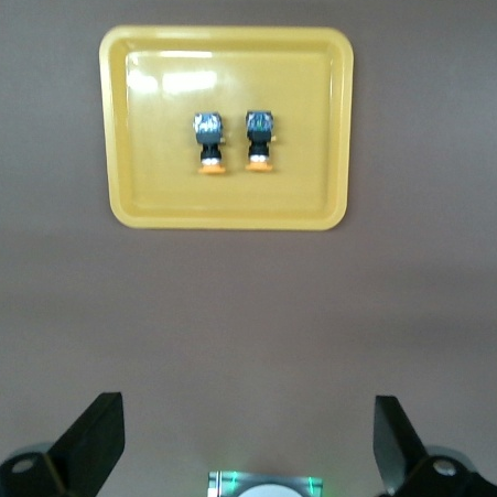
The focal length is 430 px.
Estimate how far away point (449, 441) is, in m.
0.704
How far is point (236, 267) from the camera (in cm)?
64.4
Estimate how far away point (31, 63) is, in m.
0.587
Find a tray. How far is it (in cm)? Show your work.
Position in the image: (290, 194)
Endpoints: (105, 127), (350, 129)
Apparent span = sqrt((350 - 105)**2 + (129 - 127)**2) = 245 px
Physical span ~ 33.4 cm
Distance from the camera = focal length * physical span / apparent span = 430 * 33.4 / 245 = 58.6 cm
